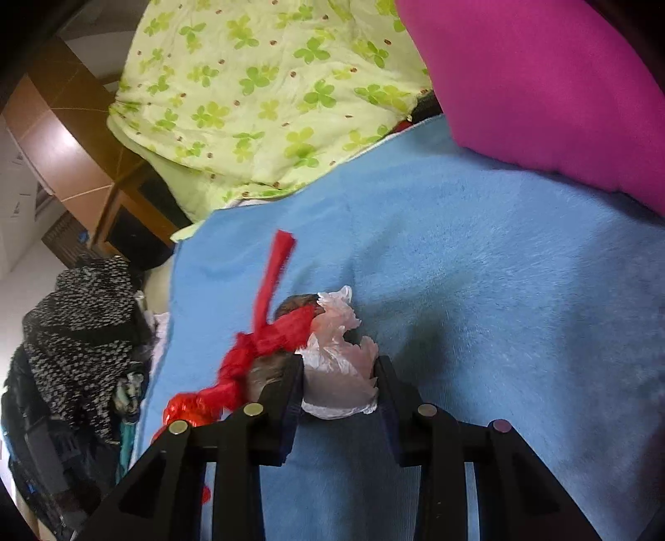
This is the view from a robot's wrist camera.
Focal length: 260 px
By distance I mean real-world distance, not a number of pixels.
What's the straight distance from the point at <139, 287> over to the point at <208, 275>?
51.2 cm

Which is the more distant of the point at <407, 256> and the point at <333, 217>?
the point at <333, 217>

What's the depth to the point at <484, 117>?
18.8 cm

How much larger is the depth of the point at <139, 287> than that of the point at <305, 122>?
13.8 cm

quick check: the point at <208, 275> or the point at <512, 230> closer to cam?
the point at <512, 230>

